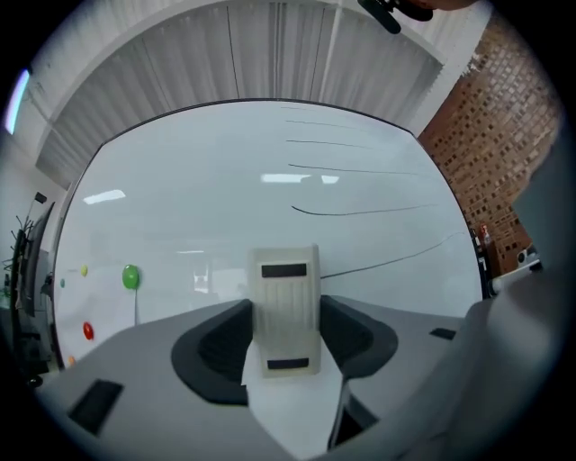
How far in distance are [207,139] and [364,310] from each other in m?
0.38

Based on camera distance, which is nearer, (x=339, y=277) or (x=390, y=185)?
(x=339, y=277)

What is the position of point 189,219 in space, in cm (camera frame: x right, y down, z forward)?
(-13.9, -1.3, 16.7)

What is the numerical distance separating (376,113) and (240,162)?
8.572 feet

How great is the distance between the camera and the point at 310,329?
0.10 meters

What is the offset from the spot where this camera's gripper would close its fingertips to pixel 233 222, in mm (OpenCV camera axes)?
(-81, -61, 64)

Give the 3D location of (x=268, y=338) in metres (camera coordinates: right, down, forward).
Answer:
(-0.017, 0.096, 0.099)

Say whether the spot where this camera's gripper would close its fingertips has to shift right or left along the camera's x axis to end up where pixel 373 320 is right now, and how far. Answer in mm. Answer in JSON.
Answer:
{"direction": "right", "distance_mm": 40}

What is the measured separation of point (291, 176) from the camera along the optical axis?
22.1cm

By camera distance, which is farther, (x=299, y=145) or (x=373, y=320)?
(x=299, y=145)

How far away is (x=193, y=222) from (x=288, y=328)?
173 millimetres

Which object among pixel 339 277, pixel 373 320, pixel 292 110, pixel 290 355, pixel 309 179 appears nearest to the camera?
pixel 373 320

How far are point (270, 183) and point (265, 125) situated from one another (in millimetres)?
203

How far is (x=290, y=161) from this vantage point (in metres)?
0.24

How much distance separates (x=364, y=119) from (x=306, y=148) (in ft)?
1.30

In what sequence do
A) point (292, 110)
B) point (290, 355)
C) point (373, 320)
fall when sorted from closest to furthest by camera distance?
point (373, 320)
point (290, 355)
point (292, 110)

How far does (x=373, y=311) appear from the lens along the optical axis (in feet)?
0.23

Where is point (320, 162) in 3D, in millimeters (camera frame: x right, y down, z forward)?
(64, -130, 250)

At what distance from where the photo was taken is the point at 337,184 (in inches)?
9.05

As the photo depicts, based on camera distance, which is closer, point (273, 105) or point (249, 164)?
point (249, 164)

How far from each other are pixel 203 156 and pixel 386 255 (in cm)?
36.7

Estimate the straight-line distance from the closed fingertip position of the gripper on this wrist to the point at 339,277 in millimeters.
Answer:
79

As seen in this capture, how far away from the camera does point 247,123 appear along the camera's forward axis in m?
0.29

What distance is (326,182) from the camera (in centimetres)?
22.7

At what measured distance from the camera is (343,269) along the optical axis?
6.60 inches

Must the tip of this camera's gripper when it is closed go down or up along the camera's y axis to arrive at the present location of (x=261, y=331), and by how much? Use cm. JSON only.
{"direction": "down", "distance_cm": 3.6}

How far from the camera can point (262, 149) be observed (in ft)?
0.80
